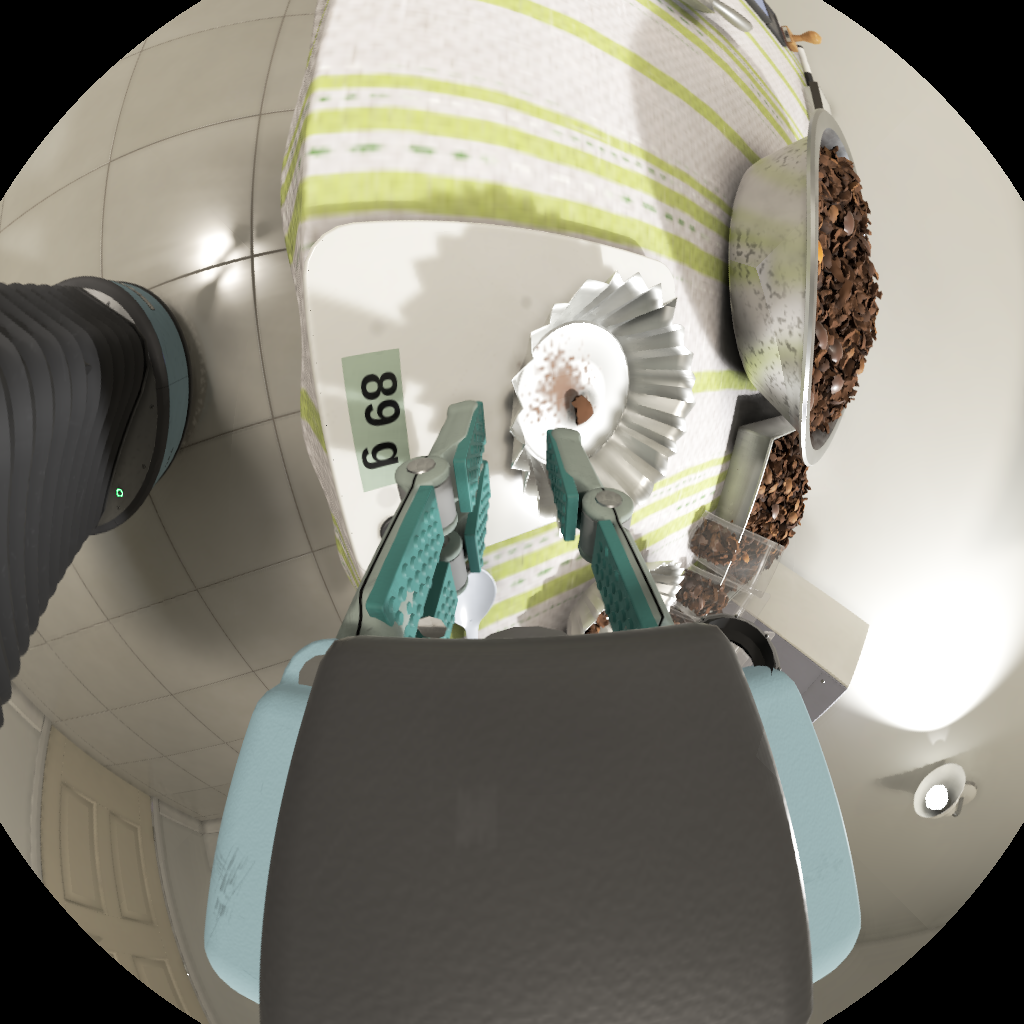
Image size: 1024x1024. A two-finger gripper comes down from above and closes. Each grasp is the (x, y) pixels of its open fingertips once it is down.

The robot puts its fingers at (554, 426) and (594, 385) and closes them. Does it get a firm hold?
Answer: Yes

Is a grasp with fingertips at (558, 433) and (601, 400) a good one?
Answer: Yes

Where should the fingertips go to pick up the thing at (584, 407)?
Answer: [[556, 419], [599, 397]]

